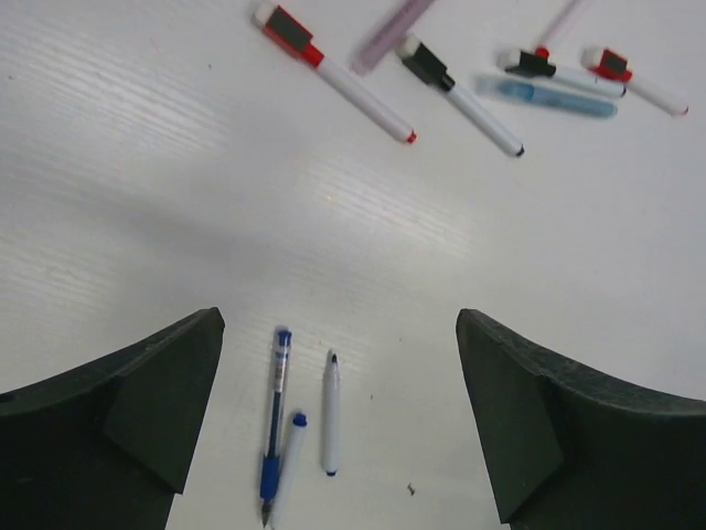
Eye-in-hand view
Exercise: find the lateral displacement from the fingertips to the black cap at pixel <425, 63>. 47 millimeters to the right
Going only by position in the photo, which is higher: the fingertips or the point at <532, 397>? the fingertips
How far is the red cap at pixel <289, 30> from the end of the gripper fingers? 159 millimeters
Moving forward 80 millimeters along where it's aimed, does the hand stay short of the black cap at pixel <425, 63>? yes
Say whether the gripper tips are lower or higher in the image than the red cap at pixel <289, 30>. lower
